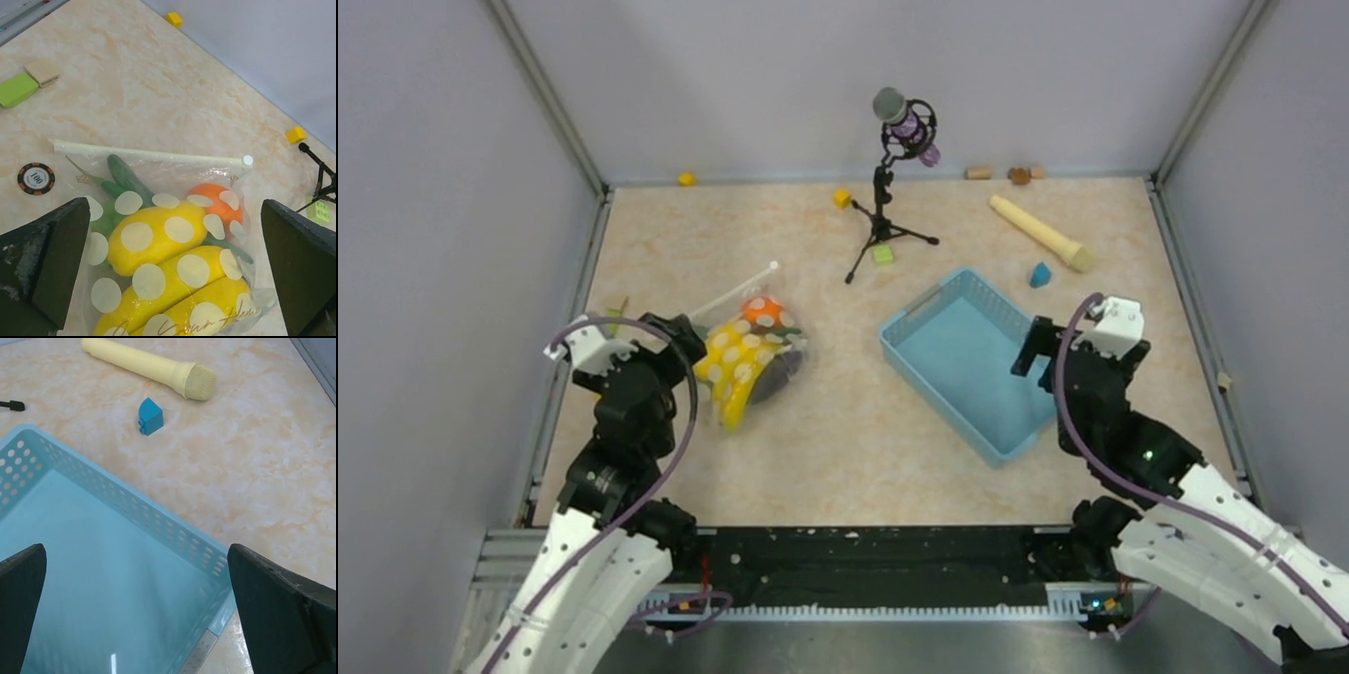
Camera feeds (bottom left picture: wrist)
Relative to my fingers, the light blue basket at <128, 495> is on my left.
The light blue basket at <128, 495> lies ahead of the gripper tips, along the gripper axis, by 5.0 inches.
